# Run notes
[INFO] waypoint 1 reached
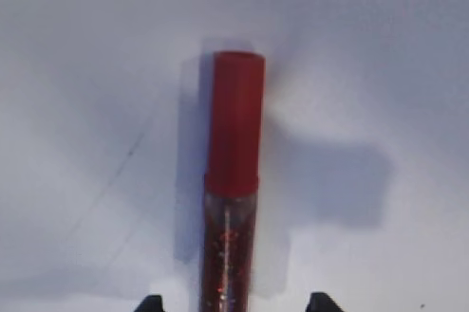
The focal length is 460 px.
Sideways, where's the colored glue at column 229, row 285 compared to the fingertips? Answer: Left 1 millimeter.
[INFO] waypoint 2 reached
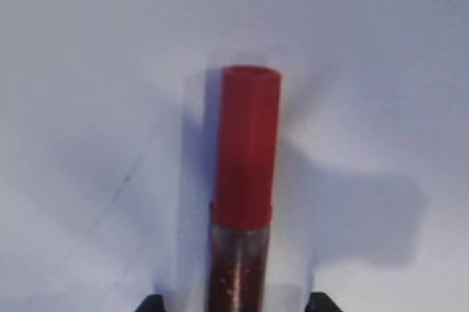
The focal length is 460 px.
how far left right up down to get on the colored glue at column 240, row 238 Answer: Right 2 millimeters; up 25 millimeters.
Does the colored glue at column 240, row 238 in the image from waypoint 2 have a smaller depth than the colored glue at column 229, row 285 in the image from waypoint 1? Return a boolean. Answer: True
